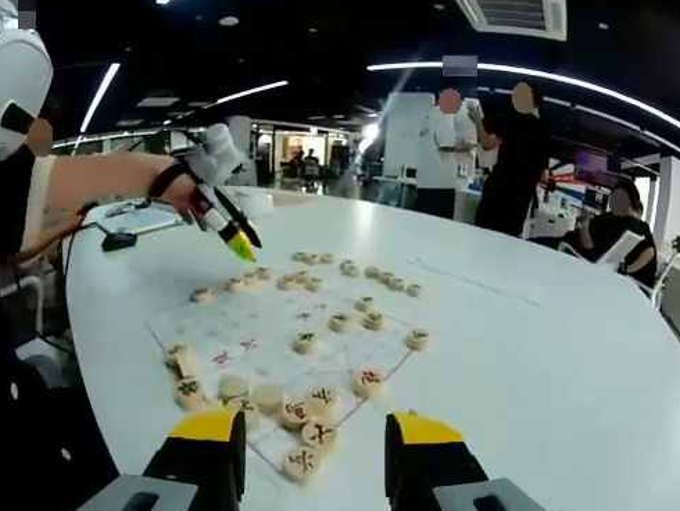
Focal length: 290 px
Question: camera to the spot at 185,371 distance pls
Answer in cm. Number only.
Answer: 23.2

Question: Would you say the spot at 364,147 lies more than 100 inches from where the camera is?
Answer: Yes

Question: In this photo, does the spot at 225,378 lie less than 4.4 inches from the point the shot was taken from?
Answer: No

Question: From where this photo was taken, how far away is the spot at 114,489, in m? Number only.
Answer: 0.037

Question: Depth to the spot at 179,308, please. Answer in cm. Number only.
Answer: 35.5

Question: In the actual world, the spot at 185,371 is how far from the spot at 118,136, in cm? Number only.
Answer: 697.3

